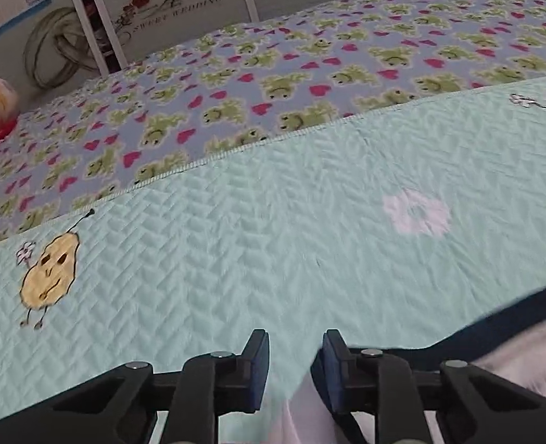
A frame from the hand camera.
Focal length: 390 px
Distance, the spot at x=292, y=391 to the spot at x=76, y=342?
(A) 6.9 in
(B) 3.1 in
A

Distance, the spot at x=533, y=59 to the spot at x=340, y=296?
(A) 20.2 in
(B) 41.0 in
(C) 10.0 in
A

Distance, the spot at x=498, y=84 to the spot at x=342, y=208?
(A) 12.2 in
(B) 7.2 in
A

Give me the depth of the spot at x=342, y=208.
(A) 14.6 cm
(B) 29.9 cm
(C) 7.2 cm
B

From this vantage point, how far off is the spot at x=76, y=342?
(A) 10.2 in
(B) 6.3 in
A

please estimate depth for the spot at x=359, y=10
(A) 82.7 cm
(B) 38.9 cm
A

